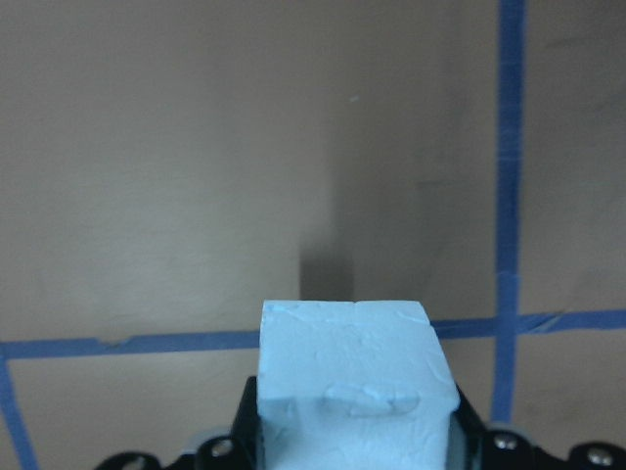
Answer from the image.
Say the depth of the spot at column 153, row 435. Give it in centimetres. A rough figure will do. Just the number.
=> 23
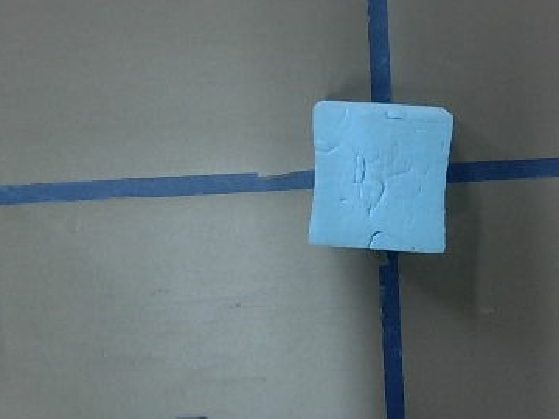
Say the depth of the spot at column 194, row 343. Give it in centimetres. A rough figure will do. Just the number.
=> 37
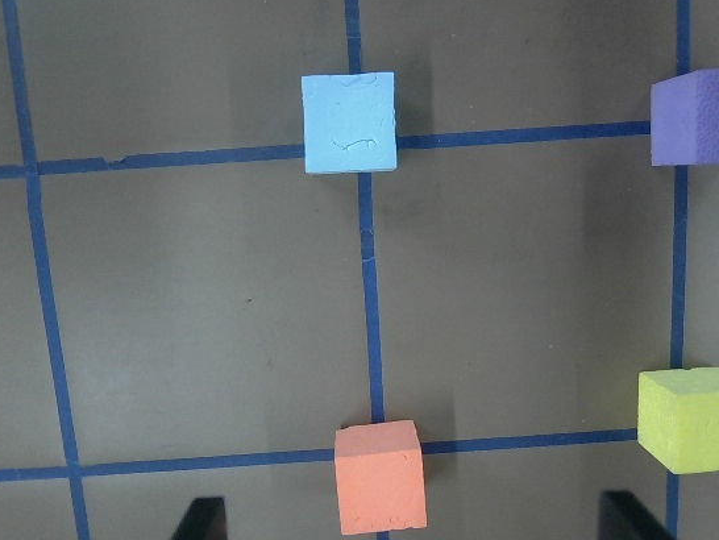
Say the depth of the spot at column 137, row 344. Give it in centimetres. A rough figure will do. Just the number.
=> 47
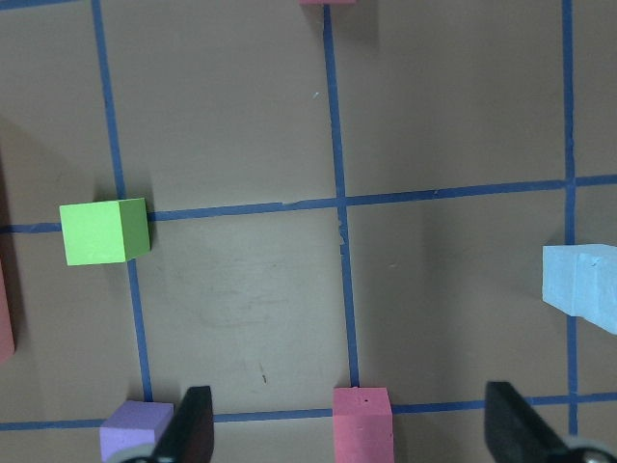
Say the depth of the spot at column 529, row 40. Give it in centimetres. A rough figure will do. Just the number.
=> 45
